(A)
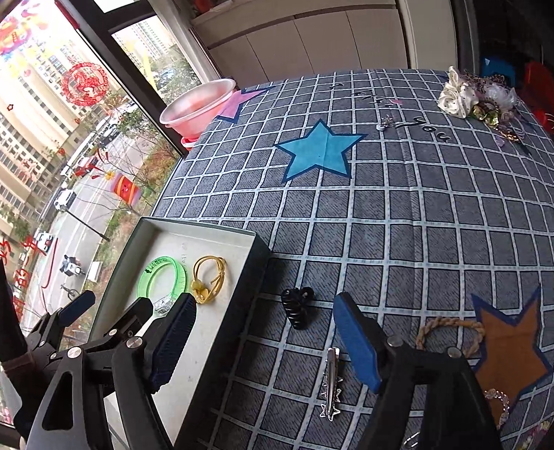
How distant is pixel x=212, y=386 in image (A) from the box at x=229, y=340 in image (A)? 4.9 cm
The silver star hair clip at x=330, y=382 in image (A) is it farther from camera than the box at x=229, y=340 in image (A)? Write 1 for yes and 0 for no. 0
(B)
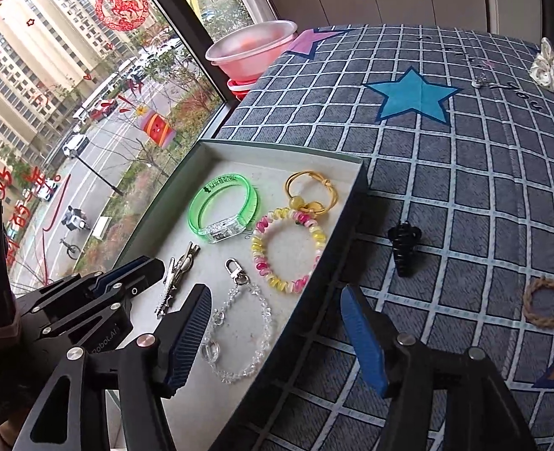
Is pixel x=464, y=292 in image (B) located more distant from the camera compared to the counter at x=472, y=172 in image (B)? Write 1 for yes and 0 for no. 0
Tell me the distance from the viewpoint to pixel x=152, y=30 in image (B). 75.9 cm
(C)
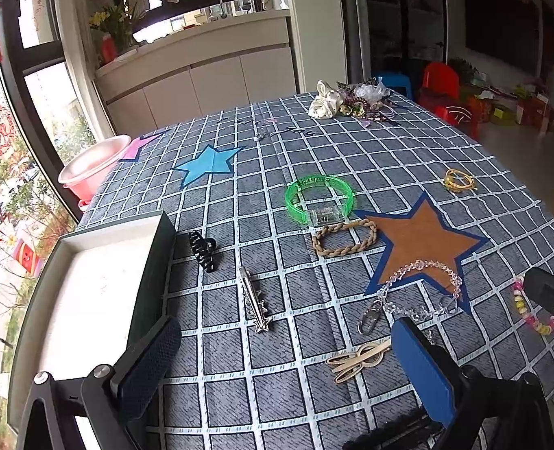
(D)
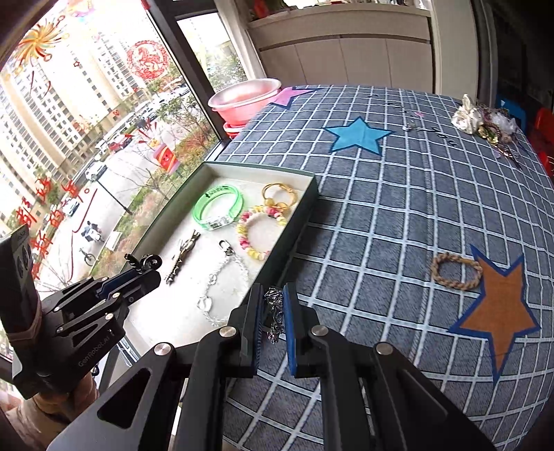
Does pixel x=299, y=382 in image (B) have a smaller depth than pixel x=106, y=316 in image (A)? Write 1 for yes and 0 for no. 1
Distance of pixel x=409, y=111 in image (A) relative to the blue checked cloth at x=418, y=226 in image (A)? 21.6 cm
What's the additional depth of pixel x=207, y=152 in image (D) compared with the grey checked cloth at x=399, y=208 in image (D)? 99.4 cm
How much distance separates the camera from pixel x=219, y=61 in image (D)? 102.0 cm
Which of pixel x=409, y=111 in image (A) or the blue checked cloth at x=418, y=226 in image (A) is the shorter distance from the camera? the blue checked cloth at x=418, y=226 in image (A)
